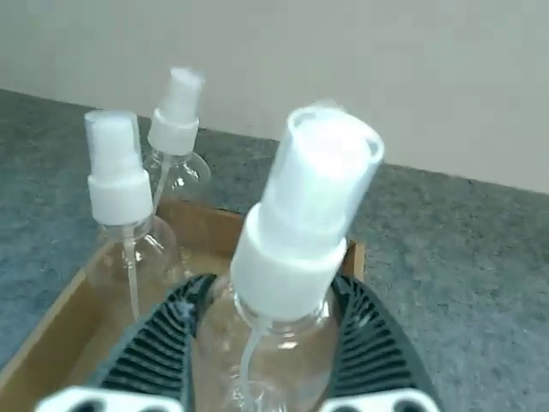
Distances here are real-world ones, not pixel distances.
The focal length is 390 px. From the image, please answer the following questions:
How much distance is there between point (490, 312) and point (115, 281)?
0.785 feet

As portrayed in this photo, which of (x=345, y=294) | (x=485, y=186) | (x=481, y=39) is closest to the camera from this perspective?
(x=345, y=294)

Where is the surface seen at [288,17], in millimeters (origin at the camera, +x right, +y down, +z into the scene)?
(3, -159, 327)

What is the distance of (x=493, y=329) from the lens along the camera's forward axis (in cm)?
25.7

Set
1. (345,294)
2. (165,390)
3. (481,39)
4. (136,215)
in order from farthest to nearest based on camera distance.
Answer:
(481,39), (136,215), (345,294), (165,390)

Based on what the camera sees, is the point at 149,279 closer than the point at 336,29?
Yes

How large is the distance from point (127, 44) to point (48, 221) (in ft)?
0.609

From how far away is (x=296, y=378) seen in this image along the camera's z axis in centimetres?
10.4

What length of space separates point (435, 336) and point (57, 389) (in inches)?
8.73

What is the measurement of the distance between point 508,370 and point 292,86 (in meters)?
0.280

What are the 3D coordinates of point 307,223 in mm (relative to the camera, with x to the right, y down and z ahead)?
(5, 4, 85)

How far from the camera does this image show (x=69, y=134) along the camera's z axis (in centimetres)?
37.4

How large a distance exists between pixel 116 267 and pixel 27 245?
0.156 m

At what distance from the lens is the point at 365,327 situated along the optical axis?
94 mm

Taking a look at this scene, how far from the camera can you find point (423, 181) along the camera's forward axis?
370 millimetres

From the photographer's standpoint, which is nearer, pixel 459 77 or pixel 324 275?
pixel 324 275

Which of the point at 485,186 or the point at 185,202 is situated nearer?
the point at 185,202

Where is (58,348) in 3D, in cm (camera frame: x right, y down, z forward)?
(-11.7, 7.3, 20.1)

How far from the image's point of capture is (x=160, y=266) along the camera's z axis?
0.172 meters

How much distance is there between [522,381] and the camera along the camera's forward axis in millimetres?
232

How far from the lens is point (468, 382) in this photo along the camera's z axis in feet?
0.750

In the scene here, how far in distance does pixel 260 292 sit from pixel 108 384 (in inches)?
1.45

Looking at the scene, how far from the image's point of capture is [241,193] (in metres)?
0.334
